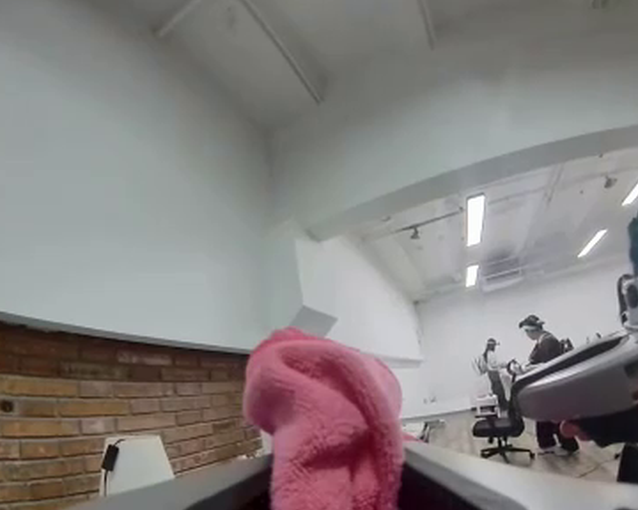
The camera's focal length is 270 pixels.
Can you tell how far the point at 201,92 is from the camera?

1.44 metres

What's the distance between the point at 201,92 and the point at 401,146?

1.15 metres

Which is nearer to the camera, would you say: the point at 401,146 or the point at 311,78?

the point at 401,146

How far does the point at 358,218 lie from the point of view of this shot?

1.55 metres

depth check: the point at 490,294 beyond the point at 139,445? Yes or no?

yes

